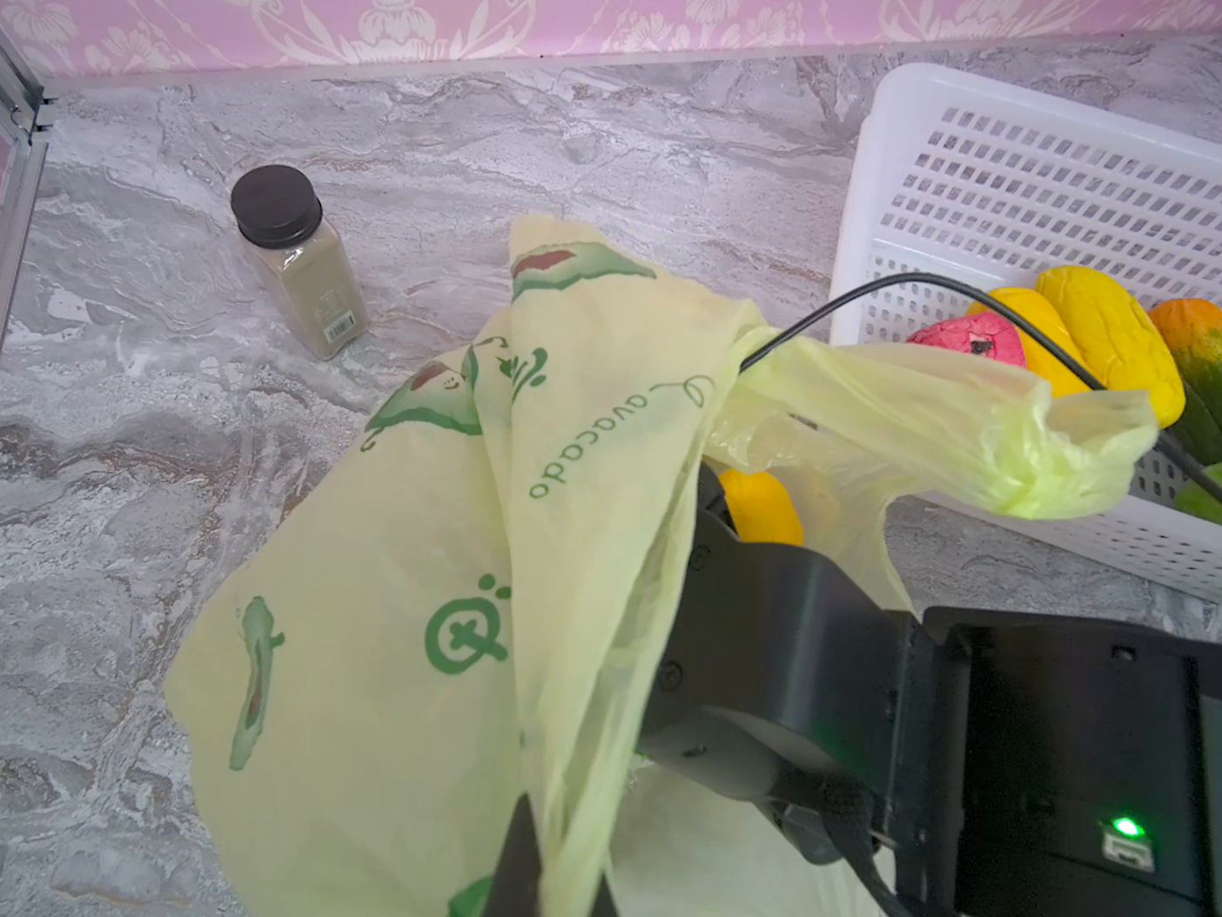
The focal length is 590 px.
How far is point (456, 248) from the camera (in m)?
0.433
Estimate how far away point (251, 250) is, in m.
0.314
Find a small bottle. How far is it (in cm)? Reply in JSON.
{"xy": [293, 243], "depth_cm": 31.1}
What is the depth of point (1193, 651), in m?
0.127
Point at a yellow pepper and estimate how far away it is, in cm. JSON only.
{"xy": [1124, 352], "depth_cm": 37.0}
